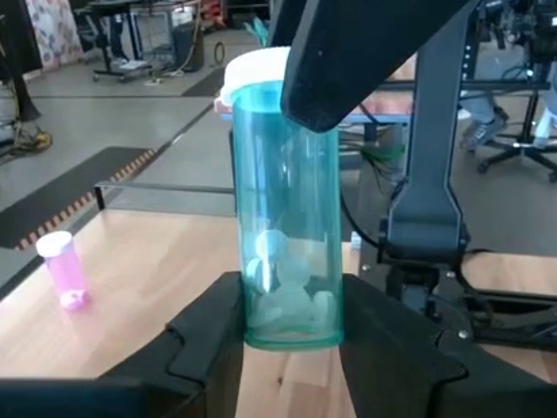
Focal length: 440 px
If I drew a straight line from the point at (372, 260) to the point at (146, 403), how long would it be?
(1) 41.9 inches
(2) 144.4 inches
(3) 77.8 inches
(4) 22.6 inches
(4)
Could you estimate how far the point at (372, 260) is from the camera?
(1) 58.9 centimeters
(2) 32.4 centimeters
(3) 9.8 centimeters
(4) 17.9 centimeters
(1)
